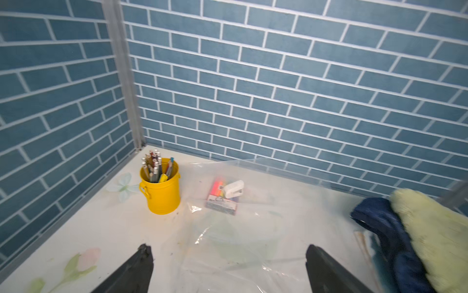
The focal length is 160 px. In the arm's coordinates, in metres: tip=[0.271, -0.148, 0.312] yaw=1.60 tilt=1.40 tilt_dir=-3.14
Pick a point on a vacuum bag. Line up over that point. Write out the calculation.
Vacuum bag: at (240, 241)
Going straight down, the gripper lands: below the picture
Error right in the picture ~ 0.084 m
Error up in the picture ~ 0.169 m
Picture right, in the arm's axes = (cos(yaw), sin(yaw)) = (cos(1.60), sin(1.60)) = (-0.029, 1.000)
Picture up, in the arm's axes = (-sin(yaw), cos(yaw)) = (-1.000, -0.029)
Move = error right * picture right + error up * picture up = 0.084 * (-0.029, 1.000) + 0.169 * (-1.000, -0.029) = (-0.171, 0.079) m
Goal = tip + move = (0.271, -0.148) + (-0.171, 0.079) = (0.100, -0.069) m
Distance to move = sqrt((-0.171)**2 + 0.079**2) = 0.188 m
Lined up already (within 0.02 m)? 0.188 >= 0.02, so no
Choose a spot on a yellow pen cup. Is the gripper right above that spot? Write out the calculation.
Yellow pen cup: at (161, 192)
Going straight down, the gripper lands: below the picture
Error right in the picture ~ -0.128 m
Error up in the picture ~ 0.225 m
Picture right, in the arm's axes = (cos(yaw), sin(yaw)) = (cos(1.60), sin(1.60)) = (-0.029, 1.000)
Picture up, in the arm's axes = (-sin(yaw), cos(yaw)) = (-1.000, -0.029)
Move = error right * picture right + error up * picture up = -0.128 * (-0.029, 1.000) + 0.225 * (-1.000, -0.029) = (-0.221, -0.135) m
Goal = tip + move = (0.271, -0.148) + (-0.221, -0.135) = (0.050, -0.283) m
Distance to move = sqrt((-0.221)**2 + (-0.135)**2) = 0.259 m
Lined up (within 0.02 m)? 0.259 >= 0.02, so no
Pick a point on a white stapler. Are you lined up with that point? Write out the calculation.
White stapler: at (232, 189)
Going straight down, the gripper lands: below the picture
Error right in the picture ~ 0.062 m
Error up in the picture ~ 0.321 m
Picture right, in the arm's axes = (cos(yaw), sin(yaw)) = (cos(1.60), sin(1.60)) = (-0.029, 1.000)
Picture up, in the arm's axes = (-sin(yaw), cos(yaw)) = (-1.000, -0.029)
Move = error right * picture right + error up * picture up = 0.062 * (-0.029, 1.000) + 0.321 * (-1.000, -0.029) = (-0.323, 0.053) m
Goal = tip + move = (0.271, -0.148) + (-0.323, 0.053) = (-0.052, -0.095) m
Distance to move = sqrt((-0.323)**2 + 0.053**2) = 0.327 m
Lined up (within 0.02 m)? 0.327 >= 0.02, so no
